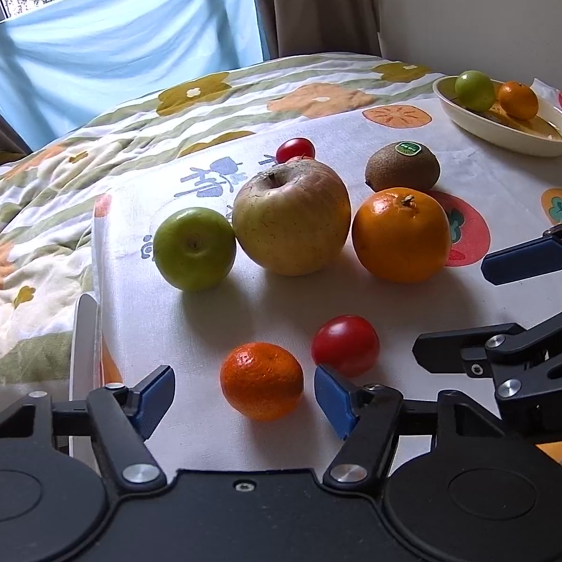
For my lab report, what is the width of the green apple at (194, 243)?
About 2 inches, judging by the image.

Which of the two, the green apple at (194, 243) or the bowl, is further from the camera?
The bowl is the more distant one.

